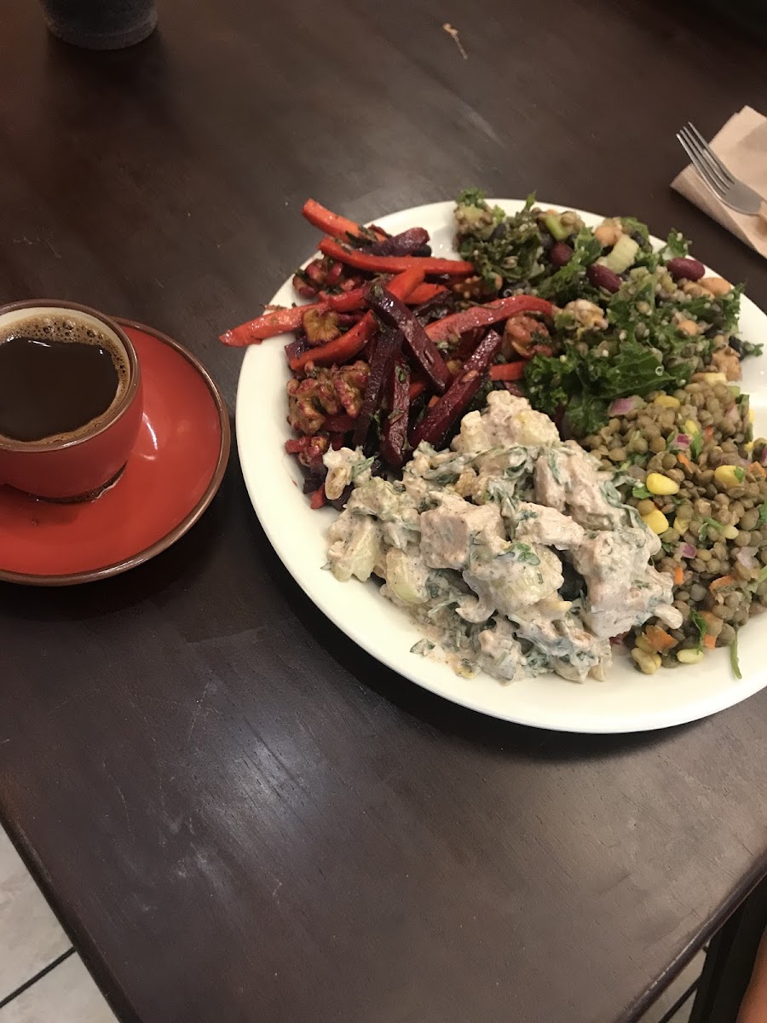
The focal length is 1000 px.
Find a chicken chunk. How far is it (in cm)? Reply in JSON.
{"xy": [620, 581], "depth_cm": 38.8}
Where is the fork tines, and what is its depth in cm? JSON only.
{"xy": [705, 159], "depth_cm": 58.5}
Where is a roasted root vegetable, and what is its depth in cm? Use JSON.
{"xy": [393, 261], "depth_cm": 47.1}
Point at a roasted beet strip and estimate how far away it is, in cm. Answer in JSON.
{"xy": [457, 393], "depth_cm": 44.5}
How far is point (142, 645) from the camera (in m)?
0.415
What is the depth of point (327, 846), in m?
0.383
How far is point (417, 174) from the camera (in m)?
0.586
